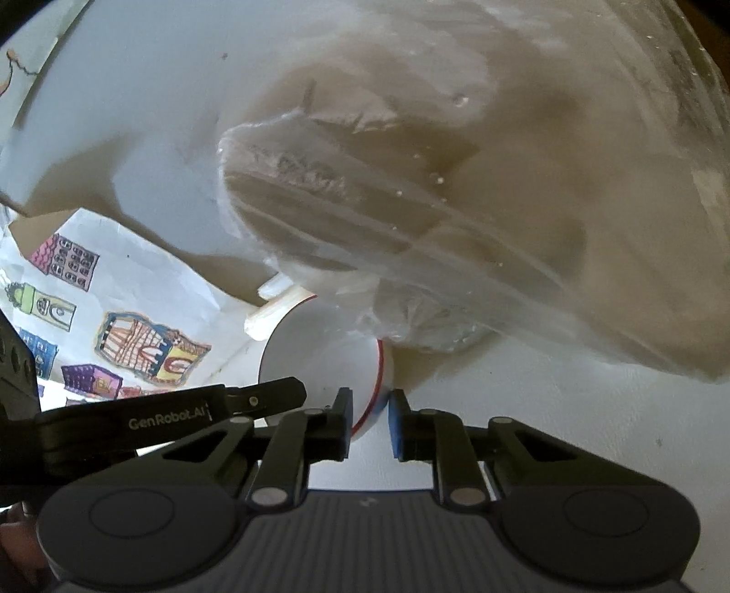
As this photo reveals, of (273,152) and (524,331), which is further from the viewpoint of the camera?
(524,331)

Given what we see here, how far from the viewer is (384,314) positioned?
13.6 cm

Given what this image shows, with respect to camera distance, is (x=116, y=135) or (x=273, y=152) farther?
(x=116, y=135)

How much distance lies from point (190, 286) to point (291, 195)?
0.543ft

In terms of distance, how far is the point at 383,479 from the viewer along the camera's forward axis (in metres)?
0.170

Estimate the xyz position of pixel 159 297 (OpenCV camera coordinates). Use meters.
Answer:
(-0.154, -0.016, 0.211)

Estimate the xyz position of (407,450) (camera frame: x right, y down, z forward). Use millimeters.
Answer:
(11, 39, 94)

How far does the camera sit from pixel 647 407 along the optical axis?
107mm

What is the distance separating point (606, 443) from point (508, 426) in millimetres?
75

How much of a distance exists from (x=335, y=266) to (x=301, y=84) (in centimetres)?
6.4

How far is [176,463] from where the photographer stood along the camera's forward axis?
61 mm

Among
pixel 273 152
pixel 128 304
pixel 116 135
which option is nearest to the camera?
pixel 273 152

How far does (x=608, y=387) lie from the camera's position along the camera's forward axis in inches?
4.77

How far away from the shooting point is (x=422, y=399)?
0.568 ft

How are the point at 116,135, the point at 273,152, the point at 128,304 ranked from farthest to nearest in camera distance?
1. the point at 128,304
2. the point at 116,135
3. the point at 273,152

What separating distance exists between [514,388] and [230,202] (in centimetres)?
14.1

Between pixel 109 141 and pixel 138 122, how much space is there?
0.020 meters

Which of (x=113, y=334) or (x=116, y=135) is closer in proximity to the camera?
(x=116, y=135)

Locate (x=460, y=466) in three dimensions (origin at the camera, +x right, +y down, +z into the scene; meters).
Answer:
(0.019, 0.032, 0.067)

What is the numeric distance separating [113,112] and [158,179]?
50 mm

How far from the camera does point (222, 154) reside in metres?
0.076

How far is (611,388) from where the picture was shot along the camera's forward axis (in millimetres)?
120

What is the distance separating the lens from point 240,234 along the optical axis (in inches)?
4.04
